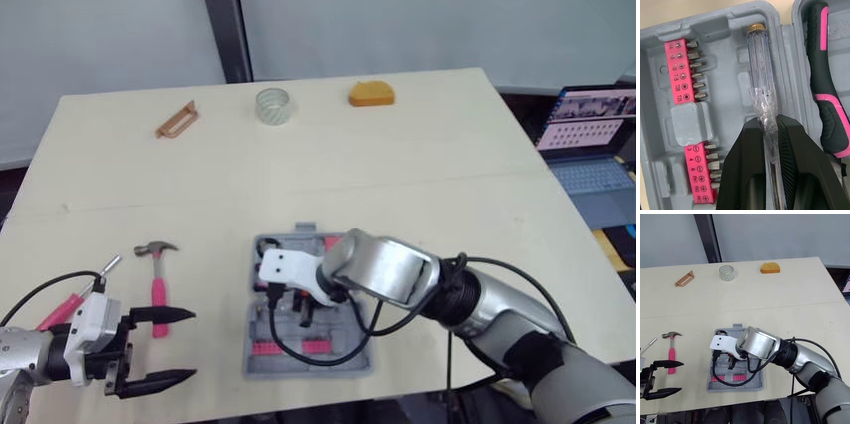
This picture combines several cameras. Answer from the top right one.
Would the point at (773, 139) be farther from the viewpoint than the point at (734, 114)? Write 1 for yes and 0 for no.
0

How far away does the point at (805, 80) sit from the point where this was shot?
Close to 11.2 centimeters.

Quick one: the point at (679, 170) nearer the lens than the point at (772, 59)? Write 1 for yes and 0 for no.
0

I'd like to know the distance between the point at (696, 86) and the point at (831, 54).
Roughly 9.8 centimeters in a straight line.

Please determine how far apart the point at (679, 170) and the point at (734, 114) are.
Just about 6.2 centimeters.

Not the pixel distance, the real one: how far is the point at (772, 59) from the point at (773, 139)?
approx 5.3 centimeters

Can you tell how far the point at (696, 86) is from the camera?
Approximately 12.9 centimeters.

i need the depth for the point at (831, 54)
Maybe 11.4 centimeters.

